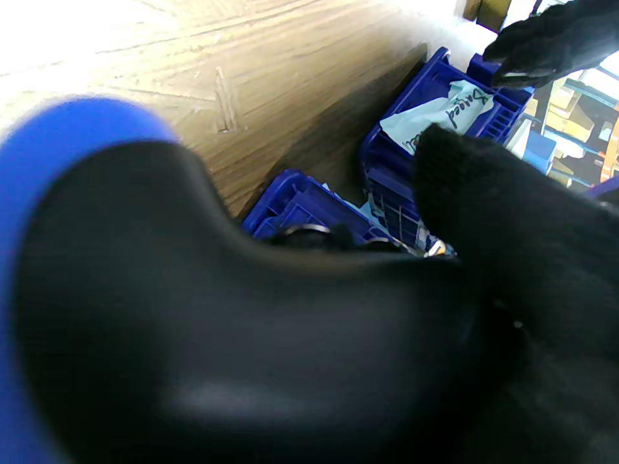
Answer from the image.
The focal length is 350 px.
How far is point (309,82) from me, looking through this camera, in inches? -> 11.6 inches.
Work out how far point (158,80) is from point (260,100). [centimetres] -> 8.5 centimetres.
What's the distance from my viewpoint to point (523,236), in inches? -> 2.2 inches.
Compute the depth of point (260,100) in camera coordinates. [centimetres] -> 26.3 centimetres.
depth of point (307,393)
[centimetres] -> 5.0 centimetres.
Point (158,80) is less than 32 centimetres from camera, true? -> Yes.
